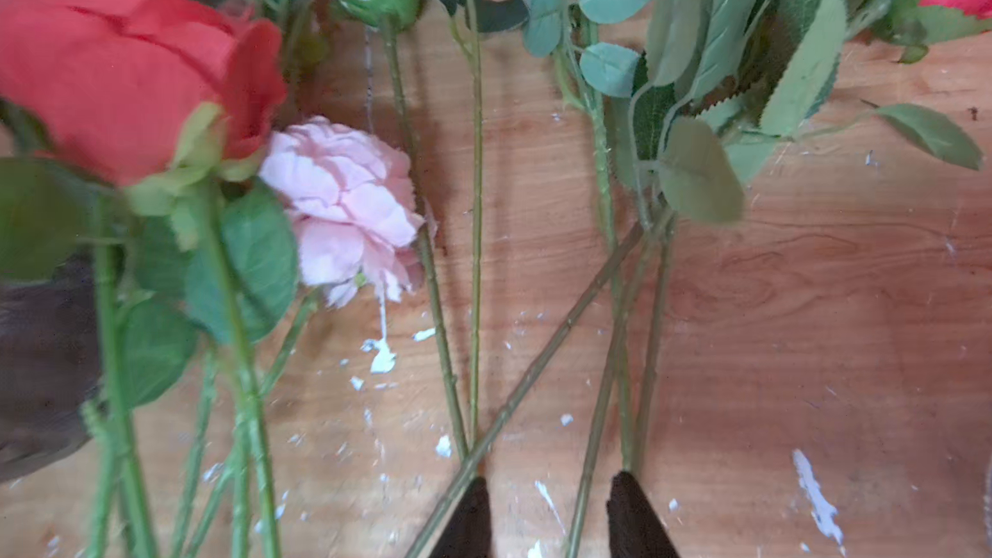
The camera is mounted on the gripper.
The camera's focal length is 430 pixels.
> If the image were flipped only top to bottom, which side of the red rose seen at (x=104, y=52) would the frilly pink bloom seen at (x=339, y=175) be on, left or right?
right
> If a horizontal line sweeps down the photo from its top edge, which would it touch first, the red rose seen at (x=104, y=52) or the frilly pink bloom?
the red rose
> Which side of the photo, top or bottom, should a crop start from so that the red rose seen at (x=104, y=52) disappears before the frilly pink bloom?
top
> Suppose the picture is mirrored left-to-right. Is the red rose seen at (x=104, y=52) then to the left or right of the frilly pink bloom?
right
